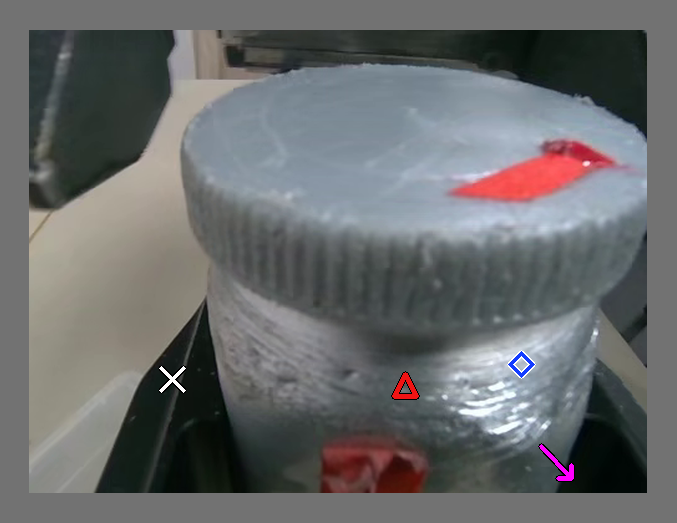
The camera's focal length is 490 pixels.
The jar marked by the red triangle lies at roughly 2 inches from the camera.
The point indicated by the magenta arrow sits 3 inches from the camera.
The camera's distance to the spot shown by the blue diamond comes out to 2 inches.
